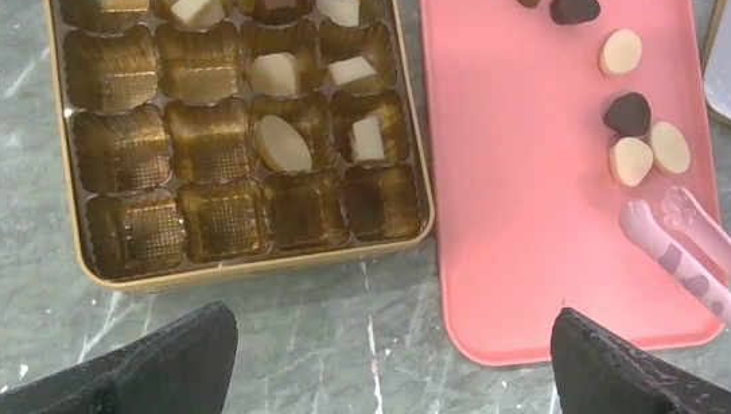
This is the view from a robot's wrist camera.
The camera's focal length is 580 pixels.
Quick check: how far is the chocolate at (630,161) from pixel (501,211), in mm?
101 mm

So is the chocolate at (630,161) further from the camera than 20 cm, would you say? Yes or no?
yes

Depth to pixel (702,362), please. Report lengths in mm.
400 mm

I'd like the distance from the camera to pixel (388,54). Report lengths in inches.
13.8 in

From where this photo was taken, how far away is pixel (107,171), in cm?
33.2 cm

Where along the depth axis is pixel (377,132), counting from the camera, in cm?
35.0 cm

